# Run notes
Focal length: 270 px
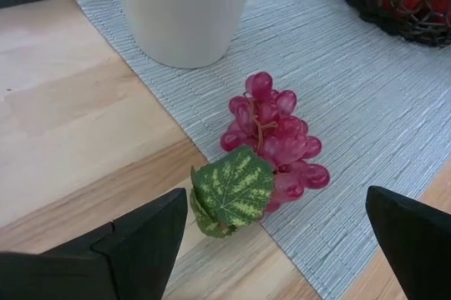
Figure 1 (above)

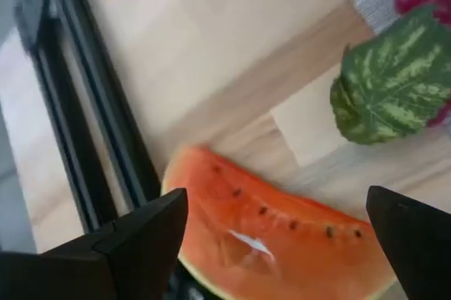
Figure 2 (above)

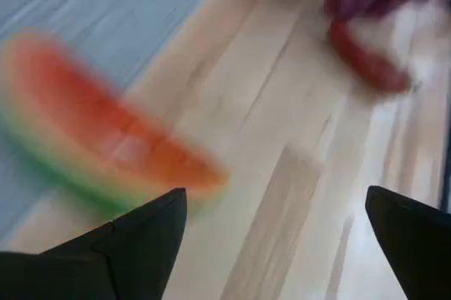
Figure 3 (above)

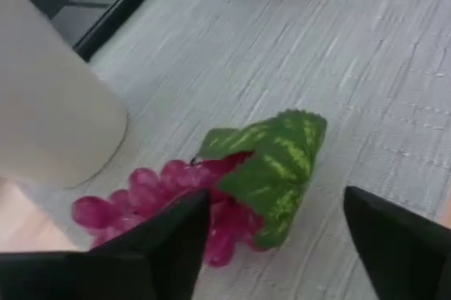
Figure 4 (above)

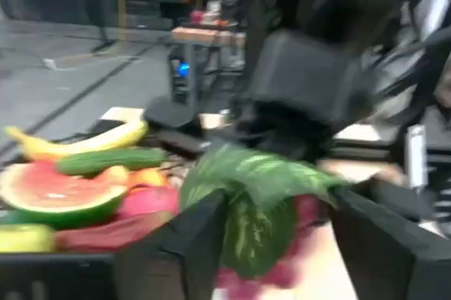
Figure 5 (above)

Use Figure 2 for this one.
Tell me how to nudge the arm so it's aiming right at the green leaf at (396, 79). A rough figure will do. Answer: Right: 2 inches and up: 2 inches.
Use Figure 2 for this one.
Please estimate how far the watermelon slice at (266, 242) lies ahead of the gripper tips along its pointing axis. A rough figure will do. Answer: 1 inch.
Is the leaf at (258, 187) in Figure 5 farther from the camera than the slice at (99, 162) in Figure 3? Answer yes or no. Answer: No.
